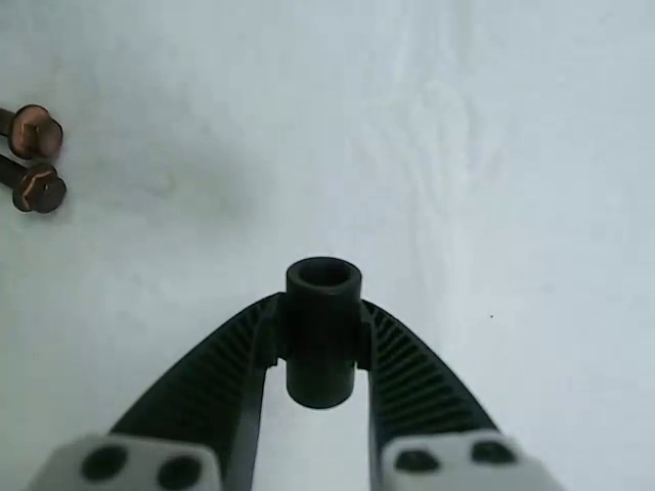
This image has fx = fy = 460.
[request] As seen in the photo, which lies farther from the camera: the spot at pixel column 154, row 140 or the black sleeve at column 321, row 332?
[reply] The spot at pixel column 154, row 140.
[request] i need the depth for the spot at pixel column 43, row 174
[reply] 17.5 centimeters.
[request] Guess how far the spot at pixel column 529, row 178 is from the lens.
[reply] 18.2 centimeters.
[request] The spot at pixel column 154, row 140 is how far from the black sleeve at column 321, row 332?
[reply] 11.3 centimeters.
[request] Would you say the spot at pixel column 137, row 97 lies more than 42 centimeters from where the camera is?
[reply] Nope.
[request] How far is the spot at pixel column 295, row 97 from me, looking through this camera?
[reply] 17.7 centimeters.
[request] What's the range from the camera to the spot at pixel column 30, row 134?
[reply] 16.8 centimeters.
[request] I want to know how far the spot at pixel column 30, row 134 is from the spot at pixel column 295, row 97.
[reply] 9.7 centimeters.
